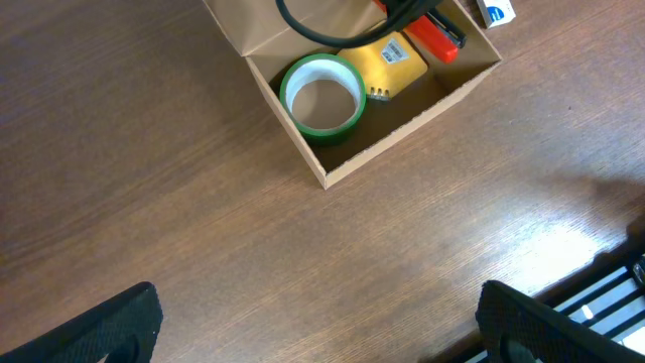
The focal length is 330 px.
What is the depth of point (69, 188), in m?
0.39
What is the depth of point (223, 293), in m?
0.37
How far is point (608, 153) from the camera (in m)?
0.38
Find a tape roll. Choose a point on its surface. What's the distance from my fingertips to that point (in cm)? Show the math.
Where the fingertips would meet: at (320, 298), depth ≈ 9.5 cm
Tape roll: at (320, 67), depth ≈ 36.2 cm
Forward = object depth − fingertip depth = 36.2 − 9.5 = 26.7 cm
Right of the fingertips ≈ -0.2 cm
Down from the fingertips ≈ -16.1 cm
Straight-line distance = √(forward² + right² + down²) = √(26.7² + (-0.2)² + (-16.1)²) = 31.2 cm
